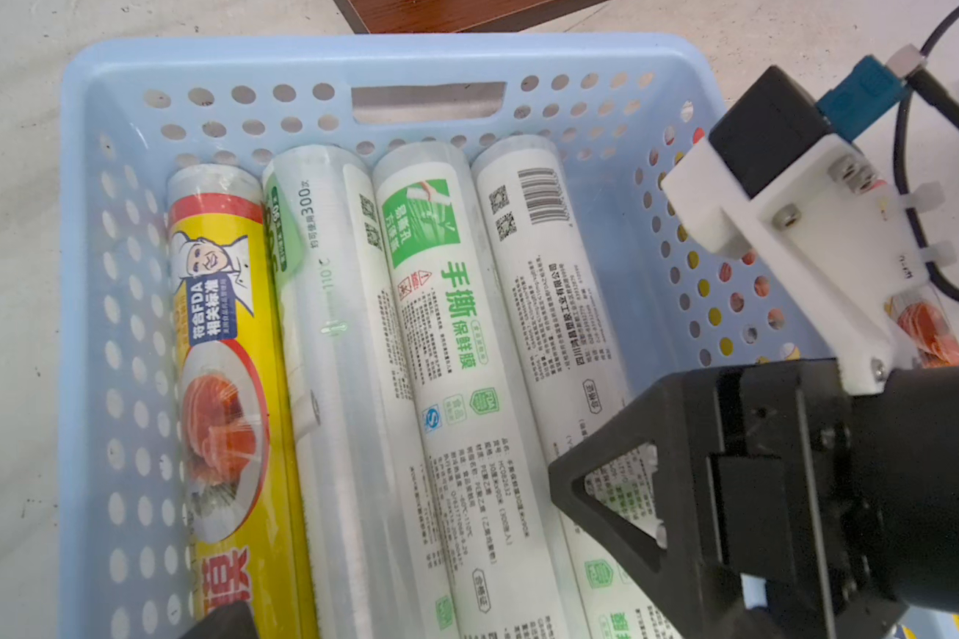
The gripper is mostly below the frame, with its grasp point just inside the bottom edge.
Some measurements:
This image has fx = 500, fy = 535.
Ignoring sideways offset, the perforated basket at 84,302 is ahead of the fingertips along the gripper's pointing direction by 7.4 centimeters.
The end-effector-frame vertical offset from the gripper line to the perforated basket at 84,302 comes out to 3.5 centimeters up.
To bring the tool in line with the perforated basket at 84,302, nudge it left.
